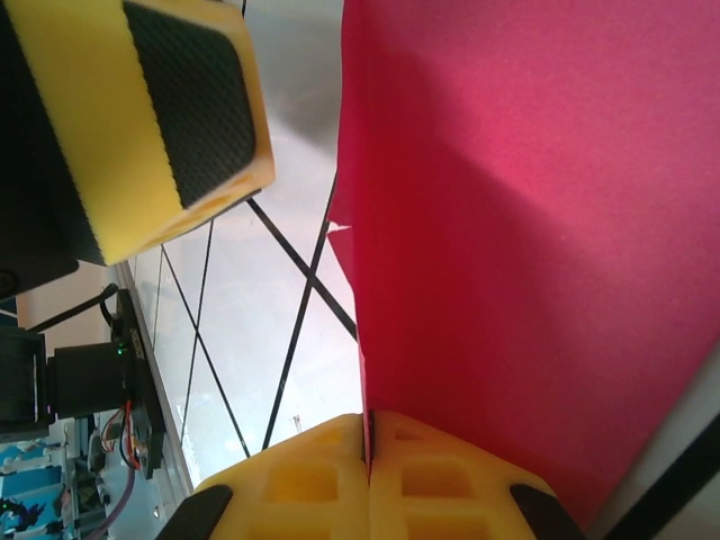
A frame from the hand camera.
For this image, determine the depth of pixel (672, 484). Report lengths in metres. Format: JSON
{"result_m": 0.060}
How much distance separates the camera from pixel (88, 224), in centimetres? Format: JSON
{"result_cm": 8.9}
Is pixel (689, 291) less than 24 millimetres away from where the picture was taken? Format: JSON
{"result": false}
